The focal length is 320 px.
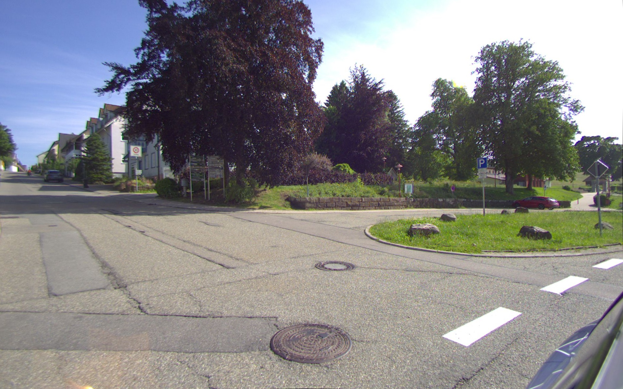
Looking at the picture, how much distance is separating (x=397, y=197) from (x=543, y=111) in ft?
84.2

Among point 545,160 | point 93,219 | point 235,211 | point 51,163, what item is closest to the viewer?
point 93,219

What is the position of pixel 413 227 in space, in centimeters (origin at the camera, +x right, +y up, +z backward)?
(329, -108, -995)

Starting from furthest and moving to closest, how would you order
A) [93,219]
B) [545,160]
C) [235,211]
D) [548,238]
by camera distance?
[545,160] > [235,211] > [93,219] > [548,238]

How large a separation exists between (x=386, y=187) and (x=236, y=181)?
1341 cm

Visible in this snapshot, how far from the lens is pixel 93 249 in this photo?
7166 millimetres

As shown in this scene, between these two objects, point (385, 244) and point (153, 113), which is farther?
point (153, 113)

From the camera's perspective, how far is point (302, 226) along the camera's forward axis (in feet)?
37.9

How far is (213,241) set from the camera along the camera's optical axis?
28.0 feet

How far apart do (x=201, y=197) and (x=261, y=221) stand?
942cm

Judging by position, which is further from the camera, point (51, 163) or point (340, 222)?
point (51, 163)

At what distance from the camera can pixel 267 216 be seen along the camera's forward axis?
1498 centimetres

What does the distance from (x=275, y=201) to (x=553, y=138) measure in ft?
120

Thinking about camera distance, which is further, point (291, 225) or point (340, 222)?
point (340, 222)

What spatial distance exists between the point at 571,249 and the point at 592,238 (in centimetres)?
173

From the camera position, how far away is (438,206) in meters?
30.9

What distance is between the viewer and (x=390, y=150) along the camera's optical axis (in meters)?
69.1

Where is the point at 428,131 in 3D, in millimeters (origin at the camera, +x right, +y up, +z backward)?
(26899, 12659, -71605)

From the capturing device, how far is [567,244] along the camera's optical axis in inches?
350

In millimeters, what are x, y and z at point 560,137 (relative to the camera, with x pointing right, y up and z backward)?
(32207, 6559, -40902)

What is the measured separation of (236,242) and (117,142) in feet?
143

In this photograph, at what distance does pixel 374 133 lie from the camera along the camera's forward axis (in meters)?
62.1

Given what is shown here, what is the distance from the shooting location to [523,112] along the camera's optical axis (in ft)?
124
